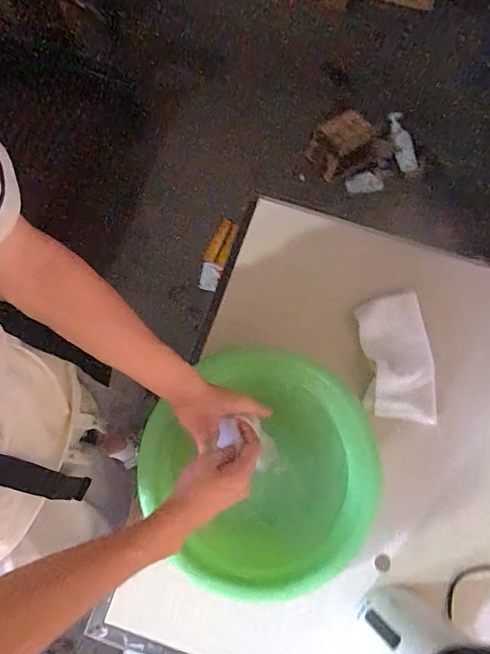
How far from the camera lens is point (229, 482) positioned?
1.502ft

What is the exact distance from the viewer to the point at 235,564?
56.9cm

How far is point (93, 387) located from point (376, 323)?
0.46 meters

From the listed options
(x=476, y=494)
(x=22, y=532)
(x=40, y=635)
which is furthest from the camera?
(x=476, y=494)

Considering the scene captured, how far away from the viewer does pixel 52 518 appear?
0.52m

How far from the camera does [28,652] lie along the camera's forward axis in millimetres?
327

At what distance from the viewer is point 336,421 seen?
647 mm

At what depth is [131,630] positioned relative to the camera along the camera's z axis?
0.60 metres

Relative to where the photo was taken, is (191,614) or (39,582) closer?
(39,582)

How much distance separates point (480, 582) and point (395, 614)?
0.14 m

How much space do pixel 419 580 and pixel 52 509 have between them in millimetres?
524

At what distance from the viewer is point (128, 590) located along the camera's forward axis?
0.63 m

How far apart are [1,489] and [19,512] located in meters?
0.05

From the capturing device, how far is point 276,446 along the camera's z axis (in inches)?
25.67

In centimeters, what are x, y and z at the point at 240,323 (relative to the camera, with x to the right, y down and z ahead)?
(-0.8, -0.6, 77.5)

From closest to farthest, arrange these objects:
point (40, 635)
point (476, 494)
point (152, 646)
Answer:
1. point (40, 635)
2. point (152, 646)
3. point (476, 494)

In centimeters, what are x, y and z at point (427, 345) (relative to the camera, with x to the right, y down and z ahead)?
(29.9, 3.1, 70.0)

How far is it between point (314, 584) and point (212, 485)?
0.752 feet

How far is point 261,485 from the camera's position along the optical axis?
63.0 cm

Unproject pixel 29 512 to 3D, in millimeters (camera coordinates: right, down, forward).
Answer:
(-242, 208, 481)

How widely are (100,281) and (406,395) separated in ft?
1.65

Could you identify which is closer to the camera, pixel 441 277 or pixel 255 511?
pixel 255 511

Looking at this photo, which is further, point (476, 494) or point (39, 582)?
point (476, 494)
